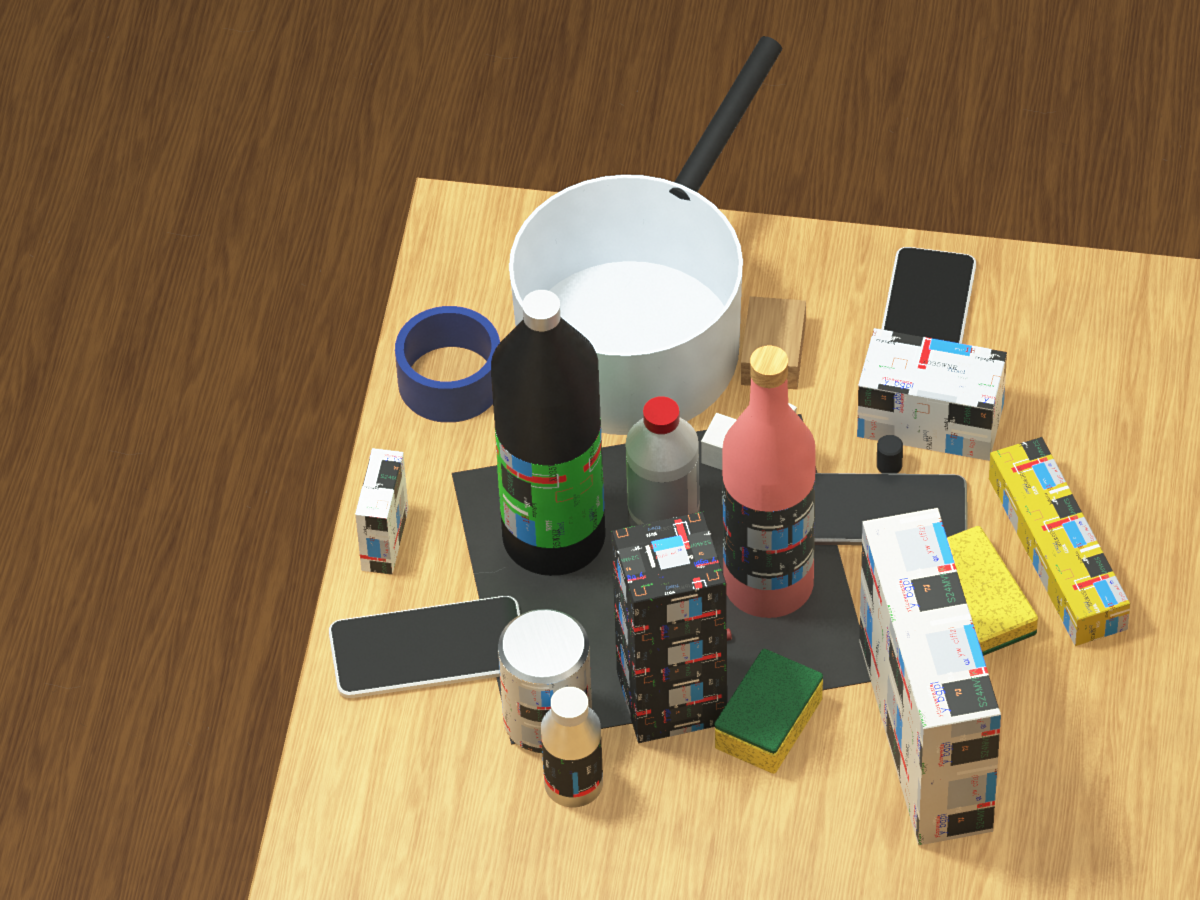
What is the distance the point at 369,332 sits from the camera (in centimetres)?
540.4

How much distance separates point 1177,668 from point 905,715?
285 millimetres

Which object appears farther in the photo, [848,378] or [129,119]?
[129,119]

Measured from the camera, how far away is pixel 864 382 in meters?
4.289

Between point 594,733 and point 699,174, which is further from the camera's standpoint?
point 699,174

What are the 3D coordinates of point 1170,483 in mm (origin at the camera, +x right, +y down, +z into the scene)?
(487, 29, 4308)

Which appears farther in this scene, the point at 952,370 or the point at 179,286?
the point at 179,286

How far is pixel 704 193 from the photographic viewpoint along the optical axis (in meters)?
5.510

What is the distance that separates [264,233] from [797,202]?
0.582m

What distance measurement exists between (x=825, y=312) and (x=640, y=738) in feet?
1.584

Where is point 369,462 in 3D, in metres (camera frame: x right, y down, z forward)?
(-0.194, 0.011, 4.240)

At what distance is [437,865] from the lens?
13.429ft

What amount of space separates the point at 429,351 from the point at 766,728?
20.32 inches

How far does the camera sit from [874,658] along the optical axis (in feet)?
13.604

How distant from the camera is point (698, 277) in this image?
4.447 meters

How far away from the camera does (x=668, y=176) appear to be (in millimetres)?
5526

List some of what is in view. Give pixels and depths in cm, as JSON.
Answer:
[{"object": "pot", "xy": [647, 272], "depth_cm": 445.8}]

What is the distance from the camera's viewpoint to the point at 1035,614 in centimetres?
419.9
